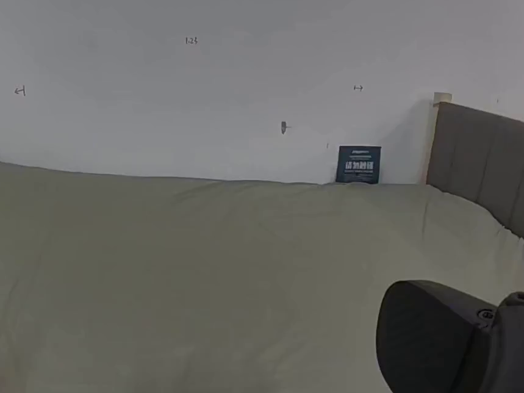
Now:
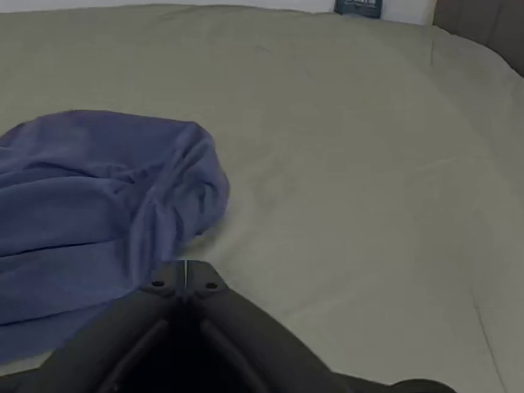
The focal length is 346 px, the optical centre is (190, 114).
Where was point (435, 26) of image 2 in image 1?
[429, 185]
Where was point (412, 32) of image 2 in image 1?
[408, 194]
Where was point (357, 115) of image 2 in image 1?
[356, 297]
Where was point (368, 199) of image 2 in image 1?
[362, 371]
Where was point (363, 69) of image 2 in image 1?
[362, 249]
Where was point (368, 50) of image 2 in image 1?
[367, 226]
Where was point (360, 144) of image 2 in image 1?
[358, 325]
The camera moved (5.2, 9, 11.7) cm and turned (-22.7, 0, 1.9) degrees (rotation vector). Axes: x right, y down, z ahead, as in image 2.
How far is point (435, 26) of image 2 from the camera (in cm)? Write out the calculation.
Same point in image 1: (429, 185)
Lens distortion: too large to triangulate
Depth by eye ~ 91.9 cm
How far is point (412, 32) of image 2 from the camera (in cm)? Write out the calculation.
Same point in image 1: (408, 194)
Lens distortion: too large to triangulate
Depth by eye ~ 84.1 cm
